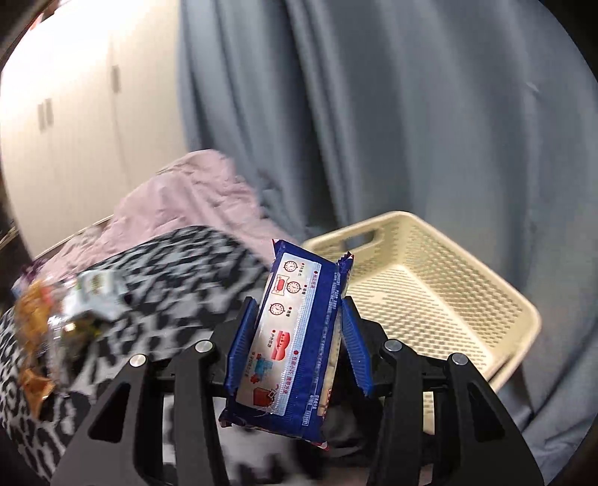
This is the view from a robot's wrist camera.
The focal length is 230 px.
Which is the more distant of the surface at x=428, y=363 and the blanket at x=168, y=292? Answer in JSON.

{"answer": "blanket at x=168, y=292"}

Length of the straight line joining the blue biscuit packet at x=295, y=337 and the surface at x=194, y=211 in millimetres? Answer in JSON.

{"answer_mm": 723}

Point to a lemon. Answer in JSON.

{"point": null}

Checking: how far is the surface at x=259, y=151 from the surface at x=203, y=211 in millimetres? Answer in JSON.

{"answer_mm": 302}

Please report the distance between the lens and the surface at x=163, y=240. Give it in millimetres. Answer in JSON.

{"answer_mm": 334}

